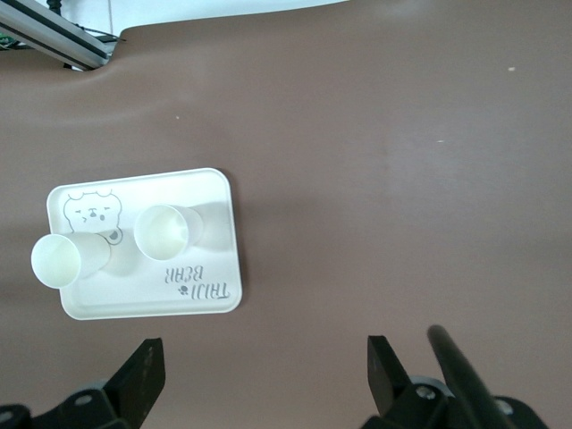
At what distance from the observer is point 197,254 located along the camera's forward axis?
1.751ft

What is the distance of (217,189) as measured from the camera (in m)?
0.52

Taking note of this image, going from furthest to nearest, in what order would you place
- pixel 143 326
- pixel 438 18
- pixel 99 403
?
pixel 143 326
pixel 438 18
pixel 99 403

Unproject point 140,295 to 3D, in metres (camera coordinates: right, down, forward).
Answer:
(-0.237, 0.128, 0.553)

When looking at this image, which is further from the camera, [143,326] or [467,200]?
[143,326]

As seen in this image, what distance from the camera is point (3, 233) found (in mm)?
582

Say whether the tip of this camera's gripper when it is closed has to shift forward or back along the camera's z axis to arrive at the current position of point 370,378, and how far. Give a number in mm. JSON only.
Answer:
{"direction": "back", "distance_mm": 20}

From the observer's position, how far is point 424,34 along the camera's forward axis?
0.47 m

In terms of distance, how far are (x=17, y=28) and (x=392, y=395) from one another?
0.54 m

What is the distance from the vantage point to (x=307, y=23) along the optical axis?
48.5 centimetres

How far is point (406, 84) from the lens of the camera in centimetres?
47.4

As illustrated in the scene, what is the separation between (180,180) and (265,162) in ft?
0.45

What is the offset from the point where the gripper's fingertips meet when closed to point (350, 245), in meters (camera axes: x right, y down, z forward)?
(0.102, -0.017, 0.339)

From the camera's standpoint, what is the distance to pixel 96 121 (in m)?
0.54

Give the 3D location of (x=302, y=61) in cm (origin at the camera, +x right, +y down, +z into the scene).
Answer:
(2.0, -22.0, 49.1)

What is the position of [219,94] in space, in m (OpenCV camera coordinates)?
(-0.102, -0.180, 0.511)

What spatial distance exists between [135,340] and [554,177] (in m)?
0.67

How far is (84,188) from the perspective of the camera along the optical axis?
55.3 cm

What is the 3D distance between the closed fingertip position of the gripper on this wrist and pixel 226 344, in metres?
0.41

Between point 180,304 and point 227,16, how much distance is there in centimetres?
44.0

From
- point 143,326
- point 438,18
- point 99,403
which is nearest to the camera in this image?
point 99,403

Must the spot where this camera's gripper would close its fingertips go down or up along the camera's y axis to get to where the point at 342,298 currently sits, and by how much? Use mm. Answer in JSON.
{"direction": "down", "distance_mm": 63}

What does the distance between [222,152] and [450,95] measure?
0.33 meters

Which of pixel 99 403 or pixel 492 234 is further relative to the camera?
pixel 492 234

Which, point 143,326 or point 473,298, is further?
point 143,326

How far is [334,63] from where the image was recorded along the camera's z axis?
0.48 meters

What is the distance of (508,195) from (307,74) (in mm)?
323
